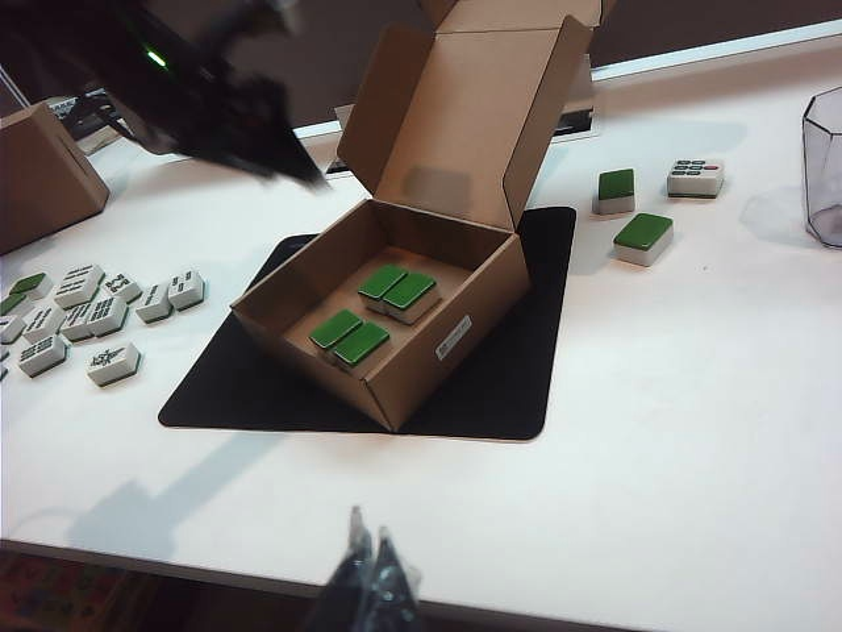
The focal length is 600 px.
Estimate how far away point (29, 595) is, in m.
1.12
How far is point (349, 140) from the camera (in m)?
0.59
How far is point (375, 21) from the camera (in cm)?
82.0
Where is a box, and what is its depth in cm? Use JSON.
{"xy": [50, 187], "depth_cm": 97.7}
